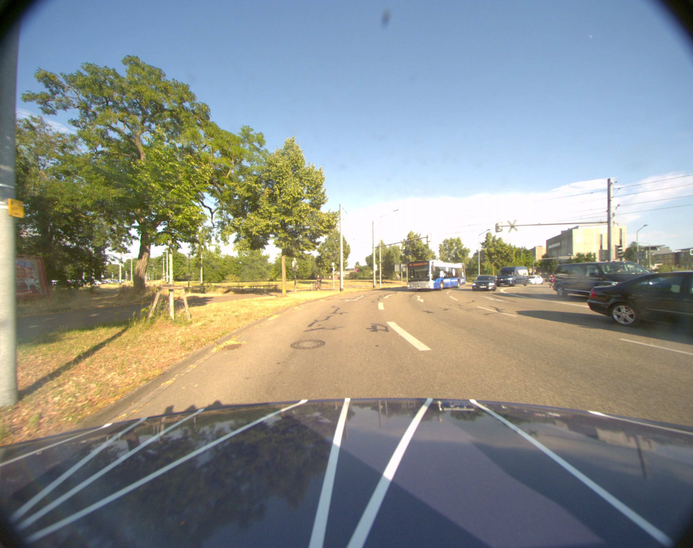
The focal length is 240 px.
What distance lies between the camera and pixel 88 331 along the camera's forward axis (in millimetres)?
7062

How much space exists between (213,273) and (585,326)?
6207 centimetres

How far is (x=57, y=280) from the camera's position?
1800 centimetres

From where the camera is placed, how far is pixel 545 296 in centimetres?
1730

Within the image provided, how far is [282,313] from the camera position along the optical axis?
35.3ft

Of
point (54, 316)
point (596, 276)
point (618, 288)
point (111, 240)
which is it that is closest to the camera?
point (618, 288)

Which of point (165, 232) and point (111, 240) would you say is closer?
point (165, 232)

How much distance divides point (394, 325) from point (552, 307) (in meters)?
9.07

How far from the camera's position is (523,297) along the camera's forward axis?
16.8 metres

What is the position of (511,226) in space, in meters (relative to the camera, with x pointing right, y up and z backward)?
(15.43, 4.75, -22.99)

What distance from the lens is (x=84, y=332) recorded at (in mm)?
7001

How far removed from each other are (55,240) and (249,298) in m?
13.6

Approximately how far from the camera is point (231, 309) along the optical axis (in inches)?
480

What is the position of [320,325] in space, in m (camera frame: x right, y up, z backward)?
(-0.92, -1.66, -8.23)

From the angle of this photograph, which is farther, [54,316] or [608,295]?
[54,316]

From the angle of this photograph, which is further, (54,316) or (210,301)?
(210,301)

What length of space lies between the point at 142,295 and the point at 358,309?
1496 cm

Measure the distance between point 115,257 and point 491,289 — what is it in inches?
1288

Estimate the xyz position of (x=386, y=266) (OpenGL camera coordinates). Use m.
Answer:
(7.36, 2.01, -46.82)

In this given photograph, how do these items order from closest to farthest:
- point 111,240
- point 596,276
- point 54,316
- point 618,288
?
point 618,288 → point 54,316 → point 596,276 → point 111,240

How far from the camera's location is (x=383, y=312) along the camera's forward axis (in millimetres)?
11007

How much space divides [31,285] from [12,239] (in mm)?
10258

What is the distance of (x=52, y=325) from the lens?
26.9ft
